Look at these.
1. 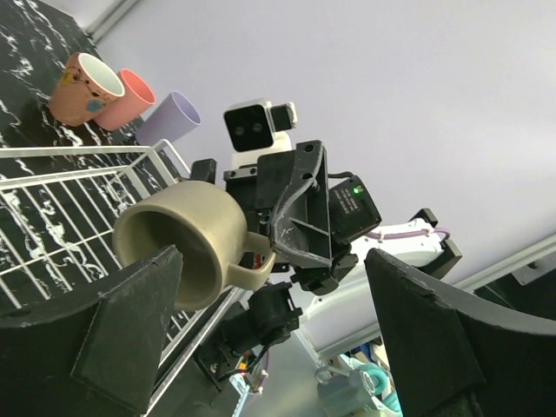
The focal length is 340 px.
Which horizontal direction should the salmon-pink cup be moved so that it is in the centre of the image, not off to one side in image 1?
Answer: Right.
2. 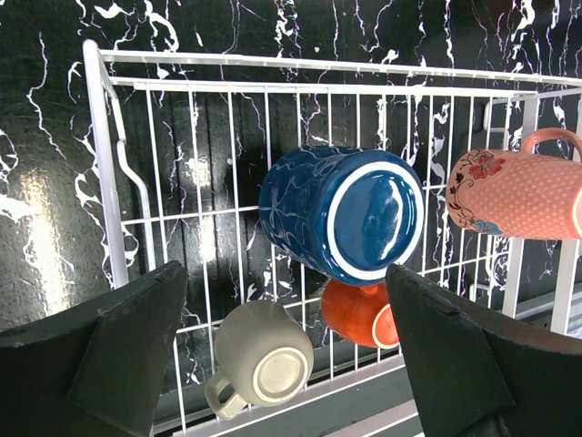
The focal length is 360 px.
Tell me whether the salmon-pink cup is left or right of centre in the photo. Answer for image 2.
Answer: Right.
